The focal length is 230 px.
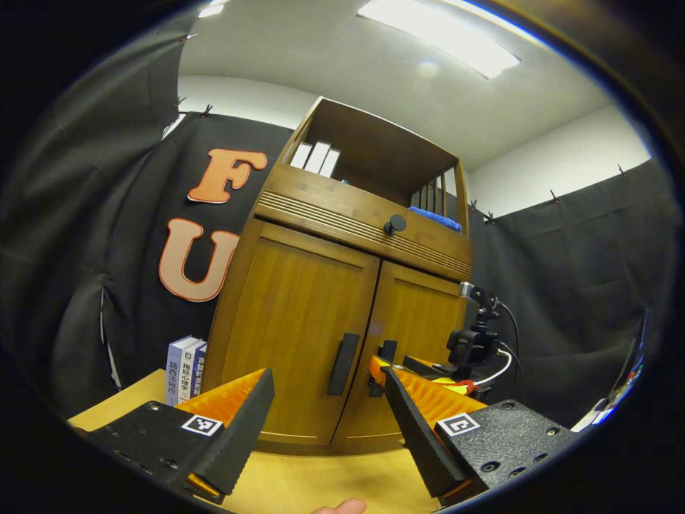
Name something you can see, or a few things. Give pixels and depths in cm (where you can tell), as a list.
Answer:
- shoe cabinet (333, 285): 43.8 cm
- pale wooden table (319, 485)
- blue cloth (437, 218): 61.0 cm

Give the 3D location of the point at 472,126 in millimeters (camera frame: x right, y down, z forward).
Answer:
(1424, -1601, 1774)

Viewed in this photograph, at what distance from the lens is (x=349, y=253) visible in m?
0.467

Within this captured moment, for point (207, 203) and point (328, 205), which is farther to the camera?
point (207, 203)

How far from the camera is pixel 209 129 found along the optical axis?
85.3cm

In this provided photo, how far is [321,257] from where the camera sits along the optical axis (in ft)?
1.456

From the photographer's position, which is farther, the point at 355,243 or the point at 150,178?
the point at 150,178

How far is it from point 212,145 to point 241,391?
1.149 meters

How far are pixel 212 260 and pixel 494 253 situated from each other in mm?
1528

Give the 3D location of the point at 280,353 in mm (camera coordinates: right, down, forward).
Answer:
(-110, 199, 369)

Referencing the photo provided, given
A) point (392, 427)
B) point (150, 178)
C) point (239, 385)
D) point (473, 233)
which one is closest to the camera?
point (239, 385)

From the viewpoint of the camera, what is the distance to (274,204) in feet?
1.424

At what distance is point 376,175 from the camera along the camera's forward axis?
0.996 meters

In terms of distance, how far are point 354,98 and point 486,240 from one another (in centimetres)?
196.7

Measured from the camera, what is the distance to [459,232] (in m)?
0.617

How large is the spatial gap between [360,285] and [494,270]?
1165 mm

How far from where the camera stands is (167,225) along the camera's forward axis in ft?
2.305

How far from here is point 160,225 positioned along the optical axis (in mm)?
693
